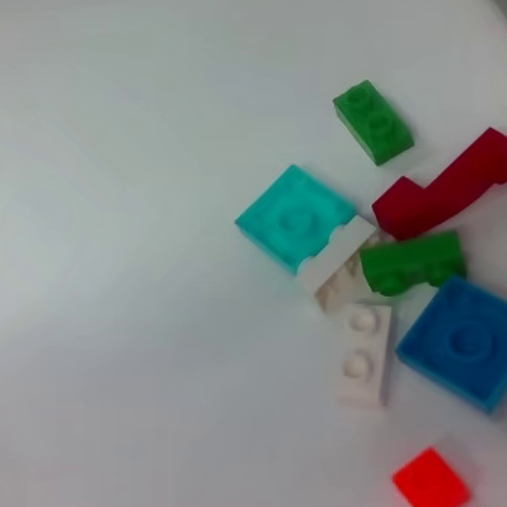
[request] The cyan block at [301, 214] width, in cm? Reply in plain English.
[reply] From the image, the width of the cyan block at [301, 214] is estimated at 3.2 centimeters.
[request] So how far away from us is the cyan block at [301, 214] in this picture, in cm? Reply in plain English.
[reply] The cyan block at [301, 214] is at a depth of 33.0 centimeters.
